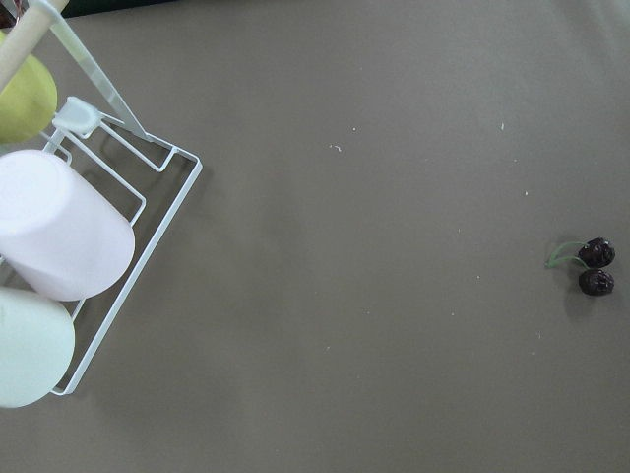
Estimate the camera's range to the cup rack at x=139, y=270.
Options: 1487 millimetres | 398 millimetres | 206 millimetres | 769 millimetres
398 millimetres

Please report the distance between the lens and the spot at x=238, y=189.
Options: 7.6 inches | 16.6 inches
16.6 inches

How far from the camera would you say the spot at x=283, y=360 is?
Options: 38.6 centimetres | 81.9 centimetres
38.6 centimetres

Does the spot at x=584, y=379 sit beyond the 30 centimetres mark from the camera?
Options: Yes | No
Yes

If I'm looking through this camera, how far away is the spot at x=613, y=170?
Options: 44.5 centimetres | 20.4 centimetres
44.5 centimetres

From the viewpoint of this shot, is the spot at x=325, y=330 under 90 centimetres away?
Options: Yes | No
Yes

